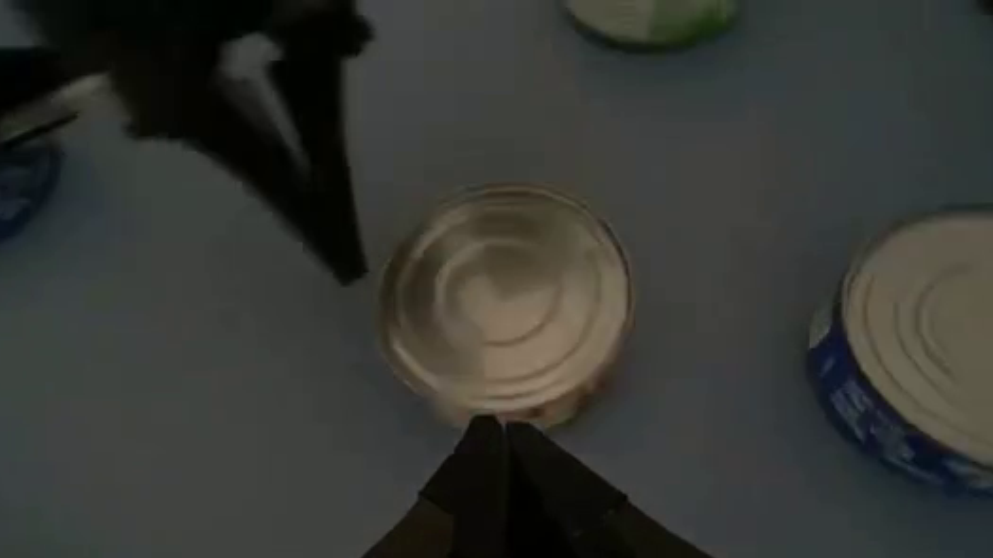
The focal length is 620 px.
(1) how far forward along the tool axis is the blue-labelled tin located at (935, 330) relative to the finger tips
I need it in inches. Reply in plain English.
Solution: The approach depth from the fingertips to the blue-labelled tin located at (935, 330) is about 3 in.
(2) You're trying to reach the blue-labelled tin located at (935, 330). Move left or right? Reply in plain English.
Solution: To reach the blue-labelled tin located at (935, 330), the hand has to go right.
